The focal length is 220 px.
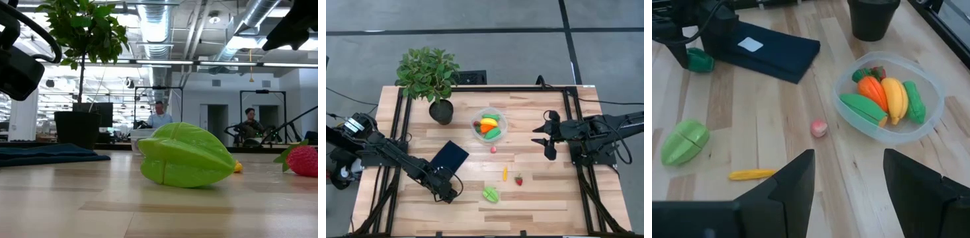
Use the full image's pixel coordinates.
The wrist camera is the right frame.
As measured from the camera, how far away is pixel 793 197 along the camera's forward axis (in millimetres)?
67

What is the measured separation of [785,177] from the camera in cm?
7.4

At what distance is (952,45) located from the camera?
0.467 meters

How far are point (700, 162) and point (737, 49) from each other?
0.261 metres

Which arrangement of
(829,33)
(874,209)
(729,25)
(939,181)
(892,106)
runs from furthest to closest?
(829,33)
(729,25)
(892,106)
(874,209)
(939,181)

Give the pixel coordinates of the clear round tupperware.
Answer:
(934, 109)

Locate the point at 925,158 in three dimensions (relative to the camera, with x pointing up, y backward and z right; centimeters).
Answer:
(-6.3, -32.6, 18.2)

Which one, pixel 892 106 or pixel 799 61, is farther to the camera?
pixel 799 61

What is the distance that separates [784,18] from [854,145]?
41.7 centimetres

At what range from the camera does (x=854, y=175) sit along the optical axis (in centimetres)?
32.2

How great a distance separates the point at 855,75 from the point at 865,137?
0.381ft

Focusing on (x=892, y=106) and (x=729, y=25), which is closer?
(x=892, y=106)

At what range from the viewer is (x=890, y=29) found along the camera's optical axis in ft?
1.735

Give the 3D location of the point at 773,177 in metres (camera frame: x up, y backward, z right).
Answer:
(-0.020, -0.076, -0.013)

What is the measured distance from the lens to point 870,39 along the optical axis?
501mm

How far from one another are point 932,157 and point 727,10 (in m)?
0.430

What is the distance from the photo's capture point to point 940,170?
12.32 inches

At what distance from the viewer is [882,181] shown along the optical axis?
1.023ft
